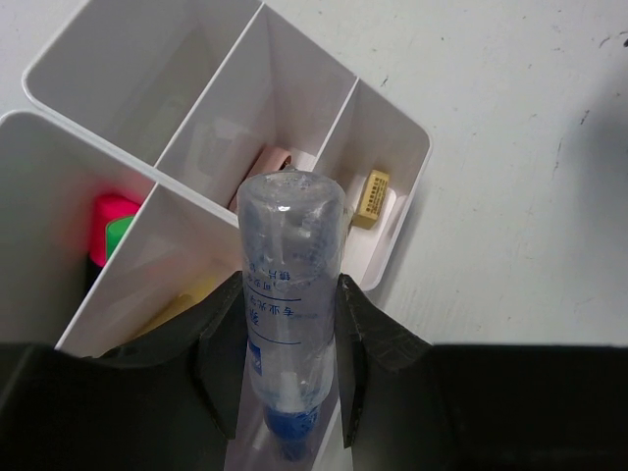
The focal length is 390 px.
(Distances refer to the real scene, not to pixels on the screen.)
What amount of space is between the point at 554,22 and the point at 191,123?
332 millimetres

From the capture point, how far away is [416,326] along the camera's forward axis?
24.1 cm

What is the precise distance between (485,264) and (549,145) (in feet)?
0.36

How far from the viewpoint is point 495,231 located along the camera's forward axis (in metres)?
0.26

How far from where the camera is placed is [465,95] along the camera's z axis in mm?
295

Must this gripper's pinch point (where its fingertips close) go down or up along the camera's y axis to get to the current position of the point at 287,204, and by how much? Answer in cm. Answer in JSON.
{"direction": "up", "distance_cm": 2.7}

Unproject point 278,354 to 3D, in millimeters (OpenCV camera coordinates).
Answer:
(-10, 41, 138)

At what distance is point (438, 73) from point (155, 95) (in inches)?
8.52

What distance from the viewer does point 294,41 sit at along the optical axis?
0.18m

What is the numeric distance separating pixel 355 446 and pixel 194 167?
0.13 meters

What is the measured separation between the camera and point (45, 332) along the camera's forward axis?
18.5 cm

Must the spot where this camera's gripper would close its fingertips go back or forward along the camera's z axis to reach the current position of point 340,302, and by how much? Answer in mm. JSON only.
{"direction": "back", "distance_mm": 30}

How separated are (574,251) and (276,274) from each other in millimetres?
233

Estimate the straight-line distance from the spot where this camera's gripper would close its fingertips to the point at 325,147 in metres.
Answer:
0.07

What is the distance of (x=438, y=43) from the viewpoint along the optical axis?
310 millimetres

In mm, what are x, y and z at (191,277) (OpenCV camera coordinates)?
(-62, 21, 208)

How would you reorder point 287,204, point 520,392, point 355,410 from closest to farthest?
1. point 520,392
2. point 355,410
3. point 287,204

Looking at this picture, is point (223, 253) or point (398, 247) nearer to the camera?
point (223, 253)

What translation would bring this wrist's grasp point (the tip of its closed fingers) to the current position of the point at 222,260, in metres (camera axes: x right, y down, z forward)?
(-0.046, -0.004, 0.084)

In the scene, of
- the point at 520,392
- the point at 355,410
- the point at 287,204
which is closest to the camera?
the point at 520,392

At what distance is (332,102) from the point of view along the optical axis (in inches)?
8.30

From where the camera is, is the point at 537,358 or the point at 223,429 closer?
the point at 537,358

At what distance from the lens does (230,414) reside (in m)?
0.11

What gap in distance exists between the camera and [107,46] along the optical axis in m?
0.16

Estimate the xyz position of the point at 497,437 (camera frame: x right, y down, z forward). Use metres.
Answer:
(0.015, 0.015, 0.030)

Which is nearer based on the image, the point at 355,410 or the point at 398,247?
the point at 355,410

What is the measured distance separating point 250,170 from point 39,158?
4.91 inches
